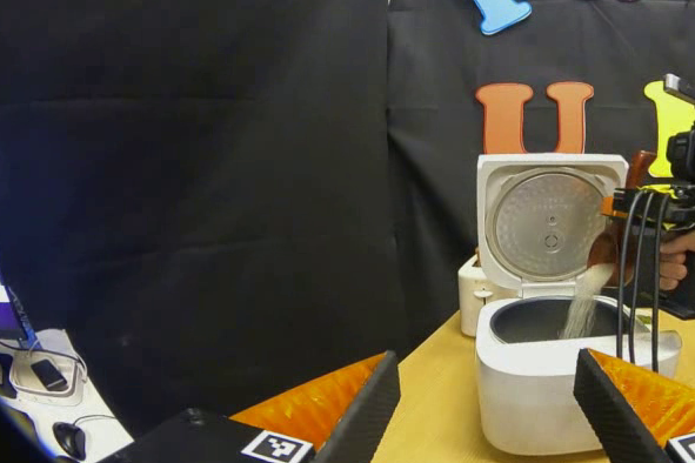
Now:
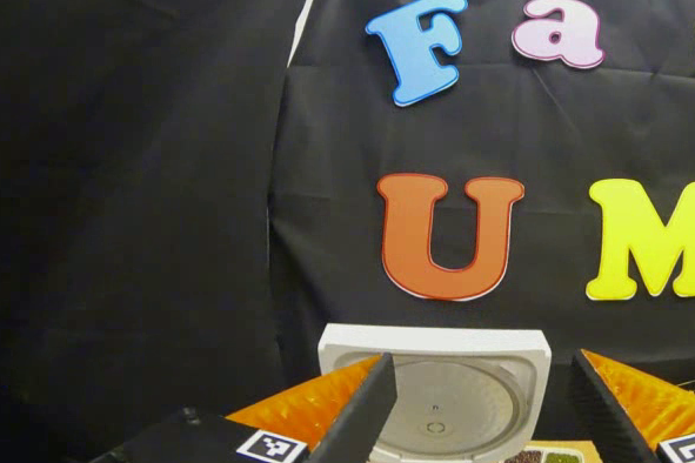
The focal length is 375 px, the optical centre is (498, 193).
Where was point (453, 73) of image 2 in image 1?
[527, 8]
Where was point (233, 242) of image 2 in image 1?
[359, 148]
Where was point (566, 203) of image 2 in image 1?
[627, 100]
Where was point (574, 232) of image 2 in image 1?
[635, 122]
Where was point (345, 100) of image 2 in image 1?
[440, 34]
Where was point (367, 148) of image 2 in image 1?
[464, 68]
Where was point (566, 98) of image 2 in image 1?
[619, 22]
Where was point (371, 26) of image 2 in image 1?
out of view
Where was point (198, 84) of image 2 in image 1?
[318, 27]
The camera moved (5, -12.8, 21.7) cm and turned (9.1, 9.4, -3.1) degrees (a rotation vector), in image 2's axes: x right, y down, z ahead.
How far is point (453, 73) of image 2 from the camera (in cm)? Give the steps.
Same point in image 1: (527, 8)
Lens distortion: too large to triangulate
Depth by eye ≈ 81.1 cm
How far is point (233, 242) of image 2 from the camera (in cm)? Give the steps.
Same point in image 1: (359, 148)
Lens distortion: too large to triangulate
Depth by eye ≈ 61.8 cm
